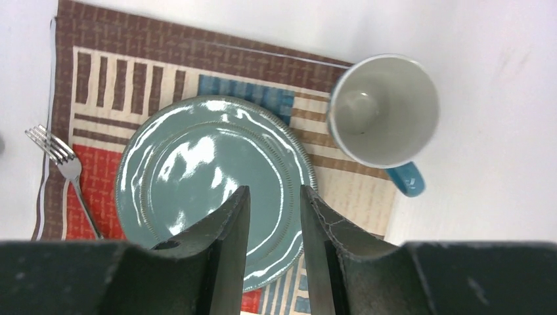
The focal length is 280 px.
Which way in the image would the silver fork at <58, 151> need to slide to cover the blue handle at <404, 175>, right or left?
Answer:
right
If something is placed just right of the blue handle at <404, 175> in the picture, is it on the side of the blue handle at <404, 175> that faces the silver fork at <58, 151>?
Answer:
no
